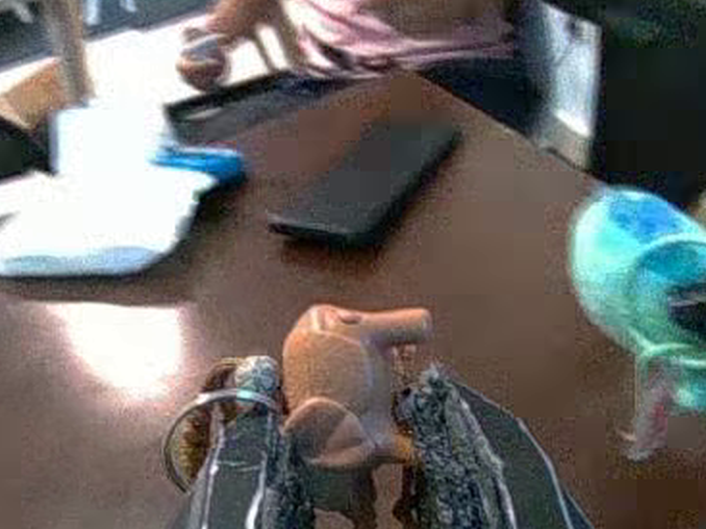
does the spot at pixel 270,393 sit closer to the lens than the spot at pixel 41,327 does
Yes.
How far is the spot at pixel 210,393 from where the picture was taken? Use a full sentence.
The image puts the spot at pixel 210,393 at a depth of 10.6 centimetres.
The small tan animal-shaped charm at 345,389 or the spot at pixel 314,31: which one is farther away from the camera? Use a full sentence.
Depth comparison of the small tan animal-shaped charm at 345,389 and the spot at pixel 314,31: the farther is the spot at pixel 314,31.
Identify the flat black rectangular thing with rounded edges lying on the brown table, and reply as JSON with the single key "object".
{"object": "smartphone or similar slab-shaped device"}
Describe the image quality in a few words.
Grainy and blurry, with overexposed highlights.
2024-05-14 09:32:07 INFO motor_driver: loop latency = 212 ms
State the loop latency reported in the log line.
The reported loop latency is 212 ms.
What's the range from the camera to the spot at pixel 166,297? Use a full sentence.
The z-distance from the camera to the spot at pixel 166,297 is 50.9 centimetres.
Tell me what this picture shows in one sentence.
A gripper's two dark jaws are around a small tan animal figurine over a brown table, with a flat black object, some white items and a teal toy nearby.
